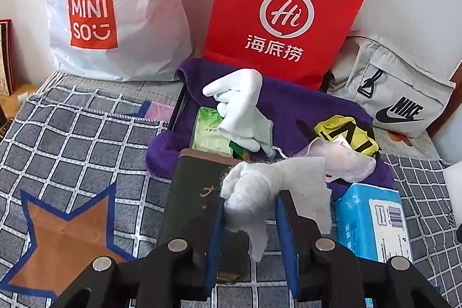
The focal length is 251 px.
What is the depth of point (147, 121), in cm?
33.4
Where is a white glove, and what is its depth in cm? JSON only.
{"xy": [242, 104], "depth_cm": 29.7}
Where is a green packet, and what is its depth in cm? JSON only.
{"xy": [209, 132], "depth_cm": 31.1}
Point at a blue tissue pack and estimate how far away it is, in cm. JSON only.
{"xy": [372, 218], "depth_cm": 26.4}
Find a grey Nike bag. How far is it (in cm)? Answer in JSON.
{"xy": [388, 96], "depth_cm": 44.8}
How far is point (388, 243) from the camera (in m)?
0.24
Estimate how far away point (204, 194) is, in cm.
22.4
